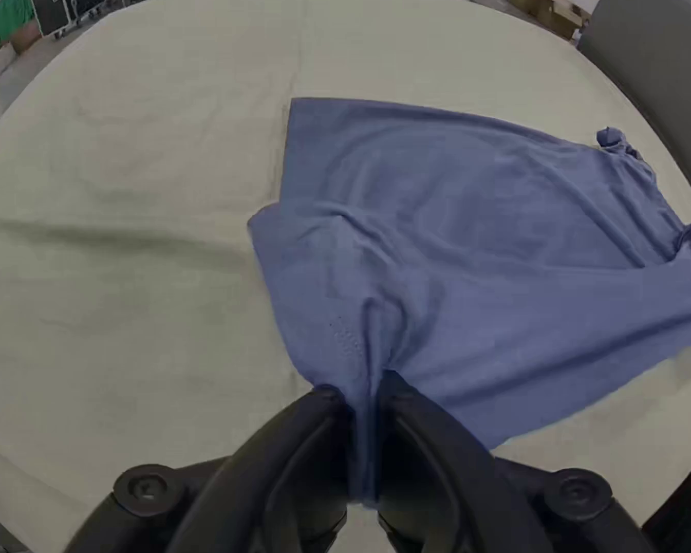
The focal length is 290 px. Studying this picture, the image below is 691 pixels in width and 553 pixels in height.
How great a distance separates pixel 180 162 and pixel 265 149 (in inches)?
3.79

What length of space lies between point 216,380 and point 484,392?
0.18m

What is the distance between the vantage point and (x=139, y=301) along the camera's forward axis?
208 mm

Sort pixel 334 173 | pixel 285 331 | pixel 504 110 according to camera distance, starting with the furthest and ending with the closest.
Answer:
pixel 504 110, pixel 334 173, pixel 285 331

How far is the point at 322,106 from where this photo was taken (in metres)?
0.30

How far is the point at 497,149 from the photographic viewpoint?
0.864 feet

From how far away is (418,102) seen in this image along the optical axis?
340mm

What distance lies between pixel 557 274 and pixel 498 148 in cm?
15.1

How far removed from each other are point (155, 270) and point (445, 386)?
0.790 ft

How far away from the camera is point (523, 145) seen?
0.27 metres

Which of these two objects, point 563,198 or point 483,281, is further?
point 563,198

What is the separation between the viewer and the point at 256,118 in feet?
0.99

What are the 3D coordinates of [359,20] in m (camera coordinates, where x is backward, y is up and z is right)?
(-0.464, 0.545, 0.022)

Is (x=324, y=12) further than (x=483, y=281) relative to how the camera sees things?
Yes

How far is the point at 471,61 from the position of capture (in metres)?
0.42

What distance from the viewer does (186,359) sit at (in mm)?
196

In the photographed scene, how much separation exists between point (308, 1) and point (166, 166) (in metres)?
0.64

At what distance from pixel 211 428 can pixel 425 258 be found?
0.640 ft

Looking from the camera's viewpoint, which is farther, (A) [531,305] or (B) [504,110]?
(B) [504,110]

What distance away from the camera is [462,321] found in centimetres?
18.0

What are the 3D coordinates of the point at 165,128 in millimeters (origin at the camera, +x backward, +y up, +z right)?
(-291, 179, -229)

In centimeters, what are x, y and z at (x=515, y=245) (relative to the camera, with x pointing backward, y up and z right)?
(-21.3, 2.3, 13.9)

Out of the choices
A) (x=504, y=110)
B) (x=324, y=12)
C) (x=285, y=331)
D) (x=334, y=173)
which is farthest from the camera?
(x=324, y=12)
